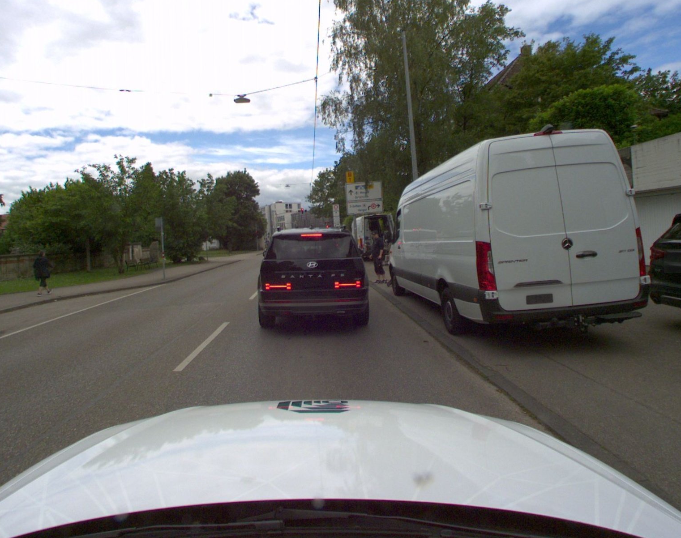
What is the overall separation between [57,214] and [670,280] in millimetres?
32038

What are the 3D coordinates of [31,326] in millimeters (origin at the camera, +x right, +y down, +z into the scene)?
(-6966, 1269, 9355)

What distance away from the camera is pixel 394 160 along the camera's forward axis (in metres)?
21.0

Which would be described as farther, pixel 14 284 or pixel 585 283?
pixel 14 284

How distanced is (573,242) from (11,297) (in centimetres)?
1691

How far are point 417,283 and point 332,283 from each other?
2.42 m

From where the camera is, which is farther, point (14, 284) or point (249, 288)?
point (14, 284)

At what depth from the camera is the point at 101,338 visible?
7.11 metres

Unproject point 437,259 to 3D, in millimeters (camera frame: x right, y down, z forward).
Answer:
(1478, -163, 6916)

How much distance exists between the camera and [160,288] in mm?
16545

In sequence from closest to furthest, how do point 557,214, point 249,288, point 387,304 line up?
point 557,214
point 387,304
point 249,288

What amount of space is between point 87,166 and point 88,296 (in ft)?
29.4

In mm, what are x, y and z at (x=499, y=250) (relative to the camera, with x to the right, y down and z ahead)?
(1838, -221, 5238)

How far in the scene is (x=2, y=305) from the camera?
489 inches

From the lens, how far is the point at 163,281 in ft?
63.4

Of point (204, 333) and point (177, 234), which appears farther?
point (177, 234)

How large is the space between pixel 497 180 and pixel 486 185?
0.45 ft

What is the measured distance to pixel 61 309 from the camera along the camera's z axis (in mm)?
11851

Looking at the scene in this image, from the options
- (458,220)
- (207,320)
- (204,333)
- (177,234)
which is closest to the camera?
(458,220)

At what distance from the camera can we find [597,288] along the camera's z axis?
534cm

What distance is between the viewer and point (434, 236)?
23.1 ft

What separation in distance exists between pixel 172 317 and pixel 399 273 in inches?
198

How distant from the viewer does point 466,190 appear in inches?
222
